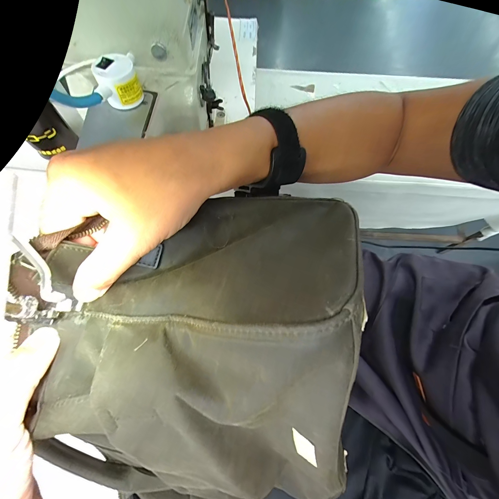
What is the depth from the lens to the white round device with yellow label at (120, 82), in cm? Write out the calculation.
Edge pixels: (118, 53), (118, 109)
Physical size across the view ≈ 5.4 cm
Size in pixels = 109 - 53 = 56 px
Focal length ≈ 240 px
Distance = focal length · physical size / size in pixels = 240 · 5.4 / 56 = 23.1 cm
